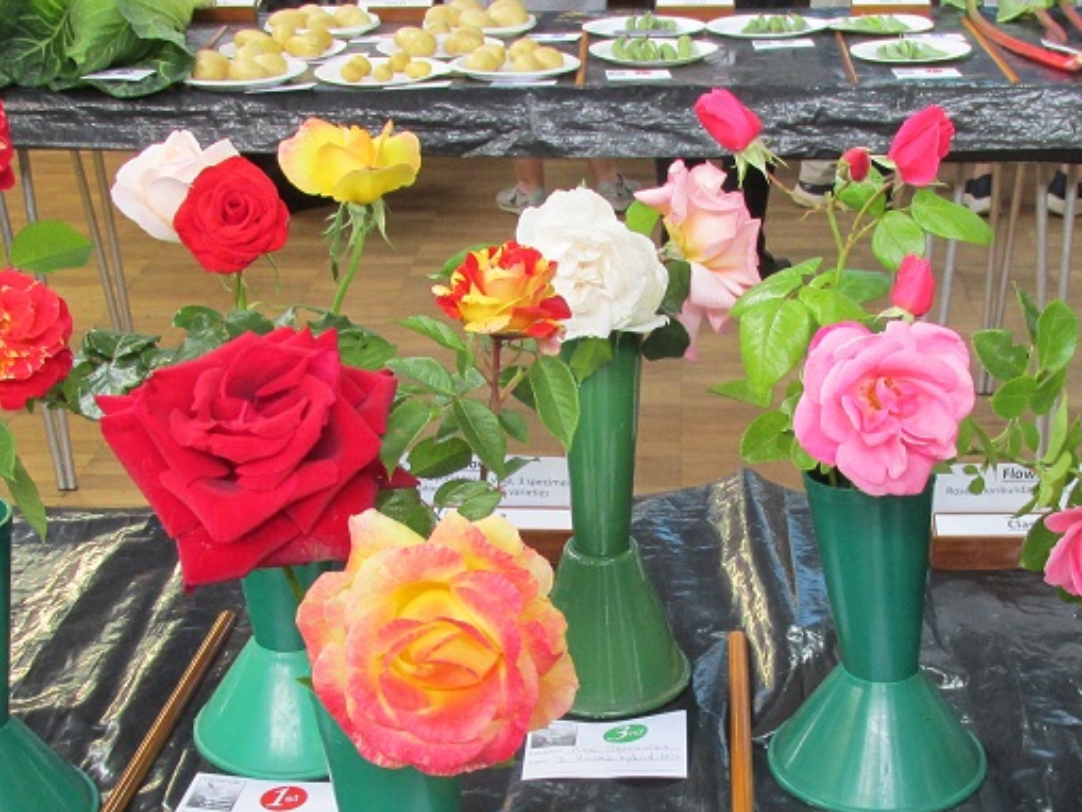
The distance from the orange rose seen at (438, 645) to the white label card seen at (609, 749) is 0.48 m.
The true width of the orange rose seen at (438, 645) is 0.10 m.
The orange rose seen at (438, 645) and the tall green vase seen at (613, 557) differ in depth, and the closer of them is the orange rose.
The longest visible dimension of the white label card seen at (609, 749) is 0.09 m.
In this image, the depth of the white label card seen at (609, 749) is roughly 1.33 m.
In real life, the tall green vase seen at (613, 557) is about 0.22 m long.
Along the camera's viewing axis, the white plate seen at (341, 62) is 2.82 m out.
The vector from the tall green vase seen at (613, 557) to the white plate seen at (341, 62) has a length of 1.58 m.
